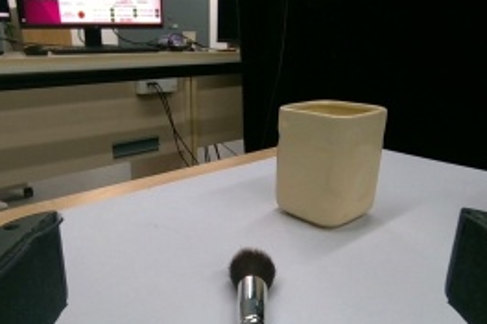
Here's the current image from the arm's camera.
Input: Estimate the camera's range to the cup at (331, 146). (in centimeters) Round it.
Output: Maybe 35 cm.
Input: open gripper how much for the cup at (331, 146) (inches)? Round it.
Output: About 4 in, judging by the image.
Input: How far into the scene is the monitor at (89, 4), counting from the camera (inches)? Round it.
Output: Its depth is about 65 in.
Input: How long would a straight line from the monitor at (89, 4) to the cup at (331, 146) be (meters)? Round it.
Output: The distance is about 1.64 m.
